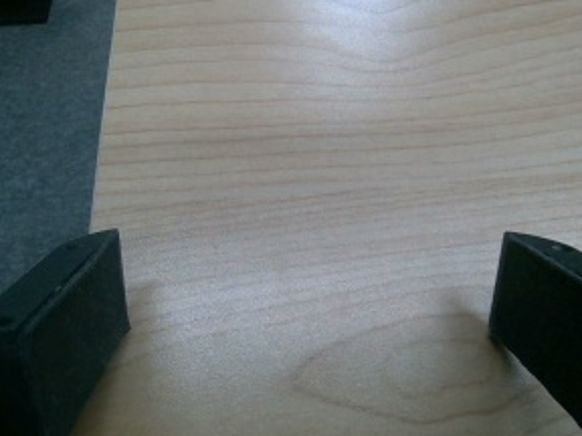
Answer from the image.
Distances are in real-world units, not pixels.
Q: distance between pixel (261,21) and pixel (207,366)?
11.7 centimetres
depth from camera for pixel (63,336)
6.4 centimetres
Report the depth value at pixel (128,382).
9.1 centimetres
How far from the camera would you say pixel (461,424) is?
9.1 centimetres
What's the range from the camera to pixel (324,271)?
10.7 centimetres
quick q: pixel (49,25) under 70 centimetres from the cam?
No
